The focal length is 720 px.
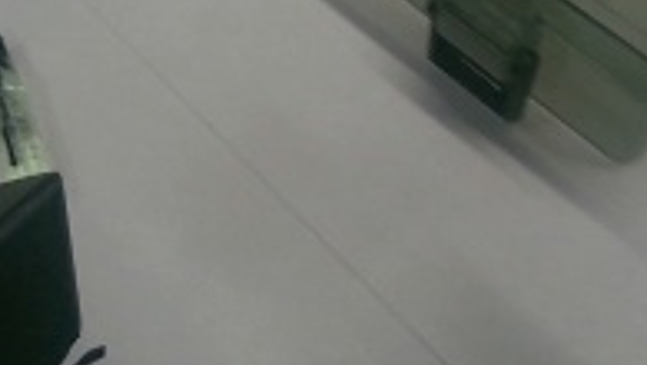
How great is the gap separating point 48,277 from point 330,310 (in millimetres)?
78

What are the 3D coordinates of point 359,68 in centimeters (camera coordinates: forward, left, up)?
(17.9, -0.9, 2.9)

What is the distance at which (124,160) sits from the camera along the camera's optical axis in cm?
17.7

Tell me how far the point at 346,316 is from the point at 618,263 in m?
0.06

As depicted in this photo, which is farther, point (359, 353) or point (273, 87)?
point (273, 87)

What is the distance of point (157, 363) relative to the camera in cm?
15.6

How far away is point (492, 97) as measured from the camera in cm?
15.7

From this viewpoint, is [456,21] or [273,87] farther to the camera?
[273,87]

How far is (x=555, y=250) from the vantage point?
0.15m

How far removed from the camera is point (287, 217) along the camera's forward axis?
165 mm

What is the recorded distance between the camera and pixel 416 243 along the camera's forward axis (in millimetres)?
158

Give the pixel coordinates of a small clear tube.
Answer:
[4, 107]

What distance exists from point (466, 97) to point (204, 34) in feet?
0.23

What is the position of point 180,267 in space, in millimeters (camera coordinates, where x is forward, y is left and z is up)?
(164, 32, -19)

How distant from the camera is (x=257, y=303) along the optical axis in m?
0.16

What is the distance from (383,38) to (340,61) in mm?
13

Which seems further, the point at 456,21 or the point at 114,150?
the point at 114,150

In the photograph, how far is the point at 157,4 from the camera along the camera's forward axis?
0.20 m
